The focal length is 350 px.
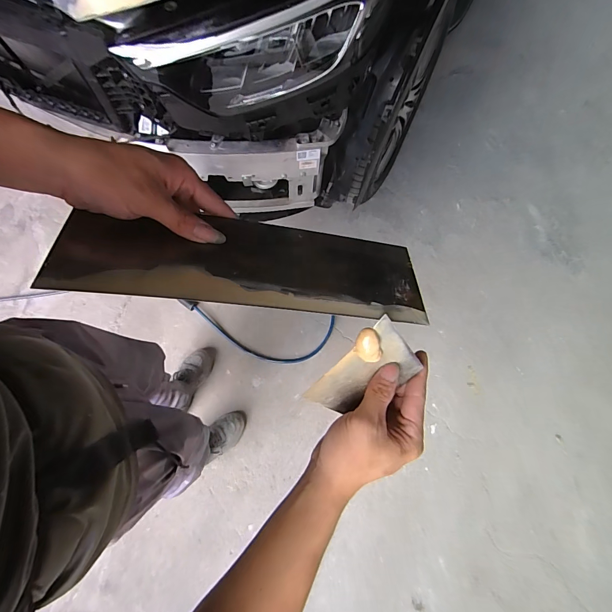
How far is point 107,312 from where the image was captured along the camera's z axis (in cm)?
130.5

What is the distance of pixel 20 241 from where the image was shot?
134.5cm

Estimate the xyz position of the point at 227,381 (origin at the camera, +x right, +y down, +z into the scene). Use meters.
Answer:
(-0.285, 0.273, 1.270)

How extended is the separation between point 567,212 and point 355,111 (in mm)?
1119

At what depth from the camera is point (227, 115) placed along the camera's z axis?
28.95 inches

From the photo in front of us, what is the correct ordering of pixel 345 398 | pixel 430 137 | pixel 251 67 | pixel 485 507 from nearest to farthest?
pixel 345 398 < pixel 251 67 < pixel 485 507 < pixel 430 137

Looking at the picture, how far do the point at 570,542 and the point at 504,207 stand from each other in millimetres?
1218

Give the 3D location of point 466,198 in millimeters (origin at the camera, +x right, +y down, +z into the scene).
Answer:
(687, -460, 1503)

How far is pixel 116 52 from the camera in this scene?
1.997 ft

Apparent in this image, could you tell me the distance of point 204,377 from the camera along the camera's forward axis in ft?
4.055

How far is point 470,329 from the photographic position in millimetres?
1331

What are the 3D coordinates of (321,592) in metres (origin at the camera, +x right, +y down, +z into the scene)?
(0.048, 0.904, 1.108)

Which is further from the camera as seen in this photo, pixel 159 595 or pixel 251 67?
pixel 159 595

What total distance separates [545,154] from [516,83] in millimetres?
424

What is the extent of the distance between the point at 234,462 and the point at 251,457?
0.195ft

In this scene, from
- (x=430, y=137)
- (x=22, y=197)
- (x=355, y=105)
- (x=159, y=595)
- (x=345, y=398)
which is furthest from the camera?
(x=430, y=137)

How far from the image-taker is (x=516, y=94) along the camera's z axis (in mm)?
1656

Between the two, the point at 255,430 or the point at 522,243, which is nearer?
the point at 255,430

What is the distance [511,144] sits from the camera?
155.7 cm

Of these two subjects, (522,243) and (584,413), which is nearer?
(584,413)

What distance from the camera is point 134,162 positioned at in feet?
0.866

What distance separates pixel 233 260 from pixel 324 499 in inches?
8.58

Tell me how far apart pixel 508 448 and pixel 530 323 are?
463mm
